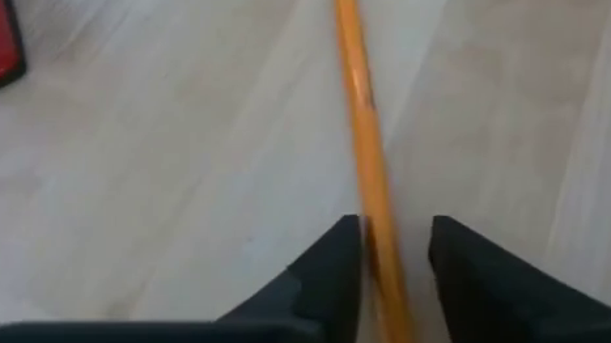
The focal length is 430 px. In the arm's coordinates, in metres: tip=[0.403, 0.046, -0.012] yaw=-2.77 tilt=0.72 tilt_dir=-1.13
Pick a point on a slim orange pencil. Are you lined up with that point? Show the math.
Slim orange pencil: pixel (360, 132)
Where the gripper would land if lowered straight down: (399, 236)
Gap right in the image ~ -0.010 m
Gap up in the image ~ 0.025 m
Image right, in the arm's axes = (cos(yaw), sin(yaw)) = (cos(-2.77), sin(-2.77)) = (-0.932, -0.363)
Image up, in the arm's axes = (-sin(yaw), cos(yaw)) = (0.363, -0.932)
Move = gap right * image right + gap up * image up = -0.010 * (-0.932, -0.363) + 0.025 * (0.363, -0.932) = (0.018, -0.020) m
Goal = tip + move = (0.403, 0.046) + (0.018, -0.020) = (0.421, 0.026) m
Distance to move = sqrt(0.018**2 + (-0.020)**2) = 0.027 m
Lined up (within 0.02 m)? 0.027 >= 0.02, so no
